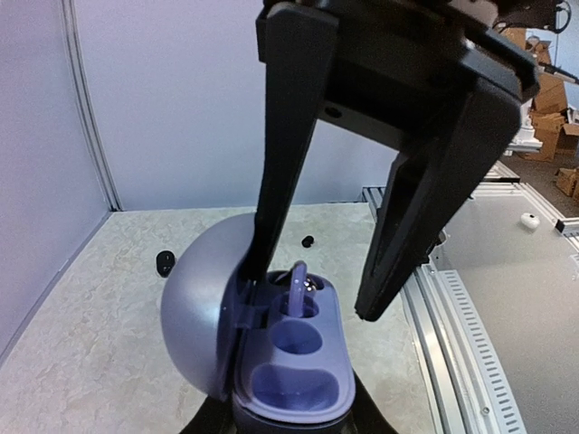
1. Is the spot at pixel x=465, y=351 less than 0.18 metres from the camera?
no
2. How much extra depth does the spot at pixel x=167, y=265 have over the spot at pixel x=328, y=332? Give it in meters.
About 0.483 metres.
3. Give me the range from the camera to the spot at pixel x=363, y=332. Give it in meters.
The camera is 0.430 metres from the spot at pixel x=363, y=332.
